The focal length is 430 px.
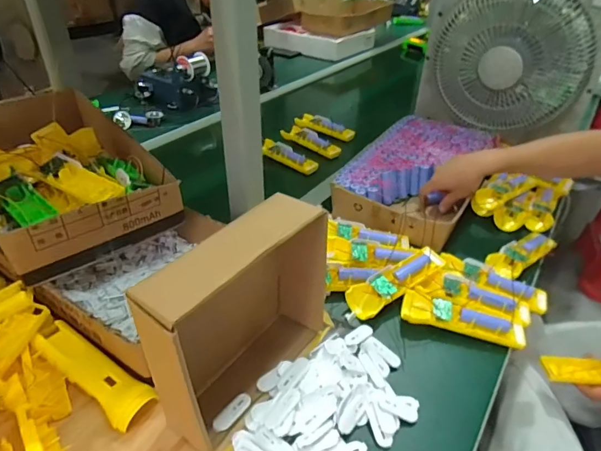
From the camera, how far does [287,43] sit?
71.31 inches

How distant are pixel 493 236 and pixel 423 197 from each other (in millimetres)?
145

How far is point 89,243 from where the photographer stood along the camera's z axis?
53.0cm

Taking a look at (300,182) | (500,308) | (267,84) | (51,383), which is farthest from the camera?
(267,84)

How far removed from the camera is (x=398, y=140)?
0.923 meters

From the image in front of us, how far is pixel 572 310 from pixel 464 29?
131.3 centimetres

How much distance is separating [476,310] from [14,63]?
135.2 cm

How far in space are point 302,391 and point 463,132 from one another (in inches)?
27.48

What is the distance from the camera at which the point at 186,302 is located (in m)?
0.340

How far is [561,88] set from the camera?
0.857 m

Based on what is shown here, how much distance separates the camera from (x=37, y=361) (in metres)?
0.491

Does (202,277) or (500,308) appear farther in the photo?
(500,308)

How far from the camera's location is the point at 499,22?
2.799 feet

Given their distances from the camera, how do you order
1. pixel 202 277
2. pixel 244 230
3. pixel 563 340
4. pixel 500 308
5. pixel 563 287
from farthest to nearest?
pixel 563 287
pixel 563 340
pixel 500 308
pixel 244 230
pixel 202 277

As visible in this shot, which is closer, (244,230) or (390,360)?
(244,230)

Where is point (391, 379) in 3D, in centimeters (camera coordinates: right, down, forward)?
(11.1, 18.8, 52.3)

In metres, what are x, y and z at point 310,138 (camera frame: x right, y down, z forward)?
(0.024, -0.210, 1.035)

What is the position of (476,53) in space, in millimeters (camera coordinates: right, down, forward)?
(372, -364, 896)

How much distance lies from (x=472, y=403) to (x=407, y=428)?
9.0 cm

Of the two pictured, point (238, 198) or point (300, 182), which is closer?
point (238, 198)

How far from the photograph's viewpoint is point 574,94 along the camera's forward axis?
0.857 meters

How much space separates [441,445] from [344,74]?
1.520 m

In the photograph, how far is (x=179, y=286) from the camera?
1.172 feet
